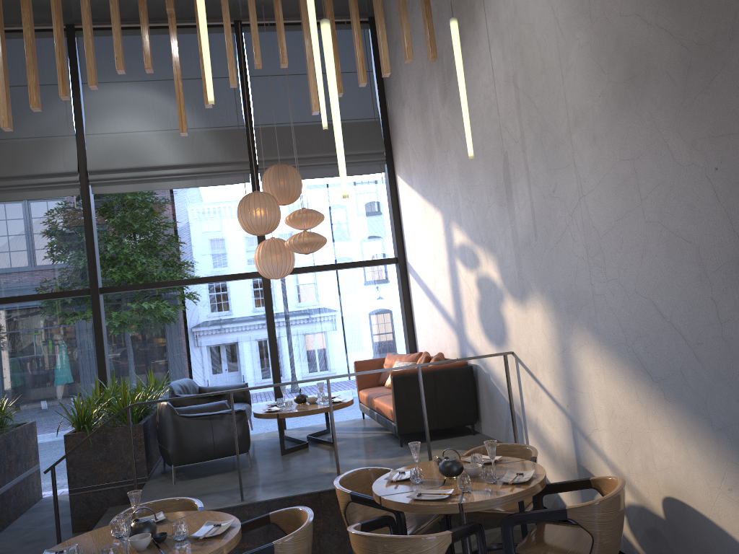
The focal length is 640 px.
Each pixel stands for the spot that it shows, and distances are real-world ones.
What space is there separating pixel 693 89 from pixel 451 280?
3.94 metres

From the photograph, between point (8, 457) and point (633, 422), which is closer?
point (633, 422)

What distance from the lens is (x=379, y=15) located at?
5850 mm

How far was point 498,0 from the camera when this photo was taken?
501 cm

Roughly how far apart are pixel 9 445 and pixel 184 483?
2266 mm

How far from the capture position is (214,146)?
8207 millimetres

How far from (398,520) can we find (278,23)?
423 cm

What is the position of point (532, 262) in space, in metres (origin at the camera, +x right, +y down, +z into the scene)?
(1.25, -0.11, 4.90)

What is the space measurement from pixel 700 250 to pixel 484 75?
2.86m

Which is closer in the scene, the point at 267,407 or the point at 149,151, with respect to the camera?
the point at 267,407

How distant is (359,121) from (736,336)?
6.42 meters

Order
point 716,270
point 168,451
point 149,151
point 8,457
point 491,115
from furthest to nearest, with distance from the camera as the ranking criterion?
point 149,151, point 8,457, point 168,451, point 491,115, point 716,270

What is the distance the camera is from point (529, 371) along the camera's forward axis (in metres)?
5.17

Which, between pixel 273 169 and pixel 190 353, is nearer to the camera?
pixel 273 169

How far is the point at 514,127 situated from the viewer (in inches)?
196

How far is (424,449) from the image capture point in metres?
6.00

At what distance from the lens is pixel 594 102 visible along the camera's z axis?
3.87 m

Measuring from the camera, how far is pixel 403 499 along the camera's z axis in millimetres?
3731

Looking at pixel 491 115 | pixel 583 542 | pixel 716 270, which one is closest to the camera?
pixel 716 270

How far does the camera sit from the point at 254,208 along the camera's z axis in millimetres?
6691

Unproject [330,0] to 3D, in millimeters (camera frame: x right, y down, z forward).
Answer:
(-348, -2496, 5771)

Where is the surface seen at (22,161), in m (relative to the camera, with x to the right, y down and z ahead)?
(-4.19, -1.39, 7.74)

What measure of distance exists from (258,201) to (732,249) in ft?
15.7
